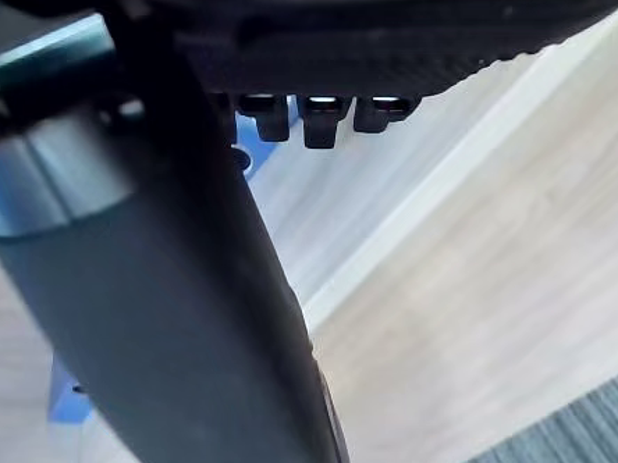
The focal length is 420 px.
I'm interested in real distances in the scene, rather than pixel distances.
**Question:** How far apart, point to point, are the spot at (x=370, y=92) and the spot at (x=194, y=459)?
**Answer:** 0.068 m

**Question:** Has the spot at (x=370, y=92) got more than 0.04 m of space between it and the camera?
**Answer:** yes

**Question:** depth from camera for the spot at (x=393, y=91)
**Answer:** 0.074 m

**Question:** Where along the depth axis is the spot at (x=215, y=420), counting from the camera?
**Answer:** 0.063 m

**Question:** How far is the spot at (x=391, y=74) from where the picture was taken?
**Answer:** 0.067 m

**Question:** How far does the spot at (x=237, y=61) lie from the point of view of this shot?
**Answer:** 0.061 m

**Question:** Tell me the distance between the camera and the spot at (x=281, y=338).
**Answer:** 0.063 m

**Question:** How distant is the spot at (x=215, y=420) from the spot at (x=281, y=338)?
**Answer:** 0.016 m

